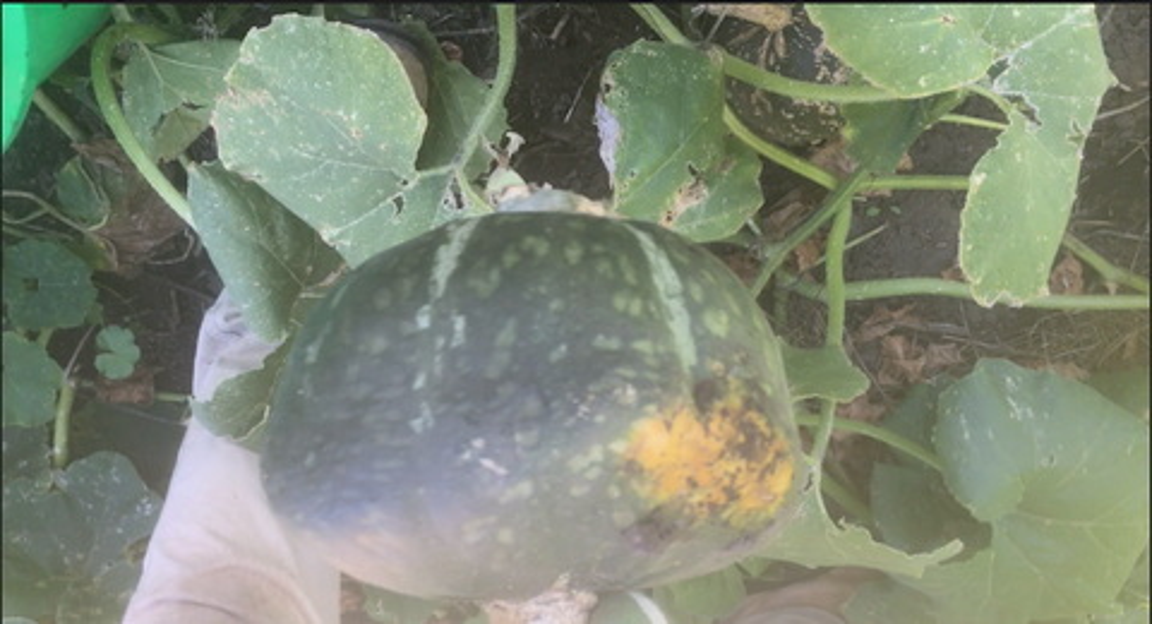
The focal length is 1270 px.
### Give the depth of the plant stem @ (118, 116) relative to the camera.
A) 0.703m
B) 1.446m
A

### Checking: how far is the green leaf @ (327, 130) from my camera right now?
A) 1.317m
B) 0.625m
B

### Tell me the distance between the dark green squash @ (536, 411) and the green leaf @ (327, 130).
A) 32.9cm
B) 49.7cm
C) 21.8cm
C

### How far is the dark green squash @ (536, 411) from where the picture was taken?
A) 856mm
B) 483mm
B

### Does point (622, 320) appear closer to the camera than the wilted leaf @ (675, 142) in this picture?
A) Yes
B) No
A

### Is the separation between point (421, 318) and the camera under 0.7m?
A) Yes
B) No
A

